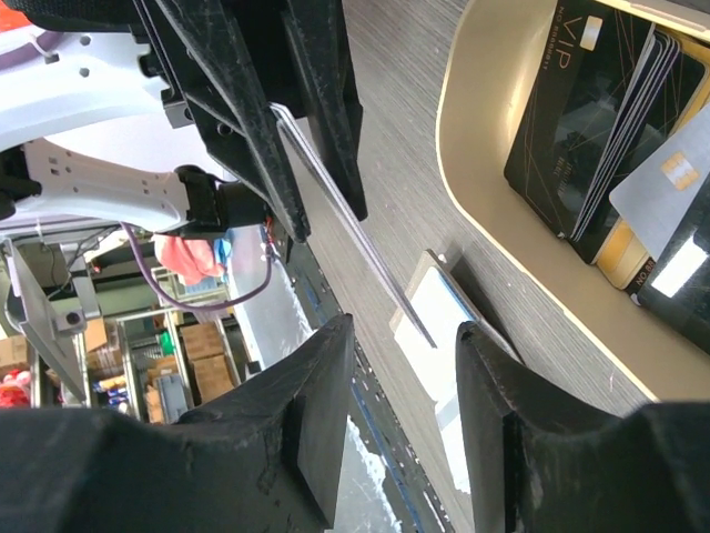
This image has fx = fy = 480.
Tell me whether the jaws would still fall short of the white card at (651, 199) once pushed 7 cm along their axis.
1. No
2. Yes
1
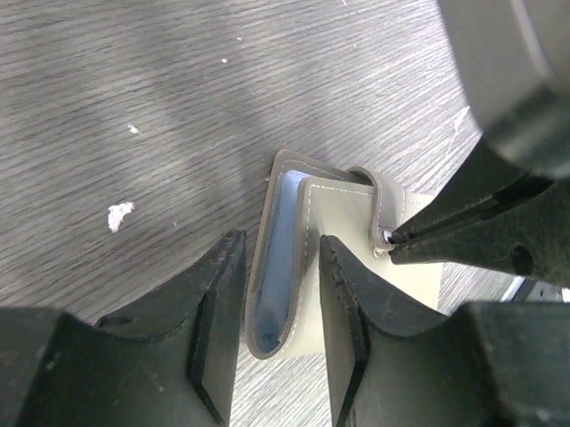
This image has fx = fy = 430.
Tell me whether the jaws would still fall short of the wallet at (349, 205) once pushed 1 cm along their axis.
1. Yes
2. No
1
